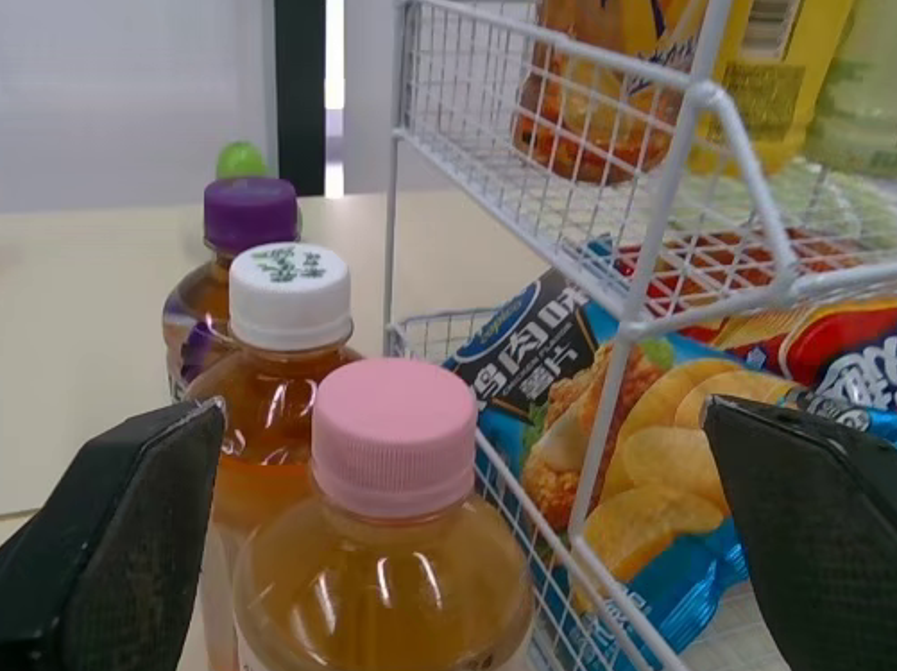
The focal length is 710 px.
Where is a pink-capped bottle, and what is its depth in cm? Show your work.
Location: (389, 600)
Edges: (237, 569), (527, 569)
Apparent size = 527 - 237 = 290 px
True size ≈ 5.6 cm
Depth = focal length · true size / apparent size = 710 · 5.6 / 290 = 13.7 cm
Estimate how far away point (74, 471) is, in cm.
7.2
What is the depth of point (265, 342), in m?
0.168
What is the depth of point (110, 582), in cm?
6.3
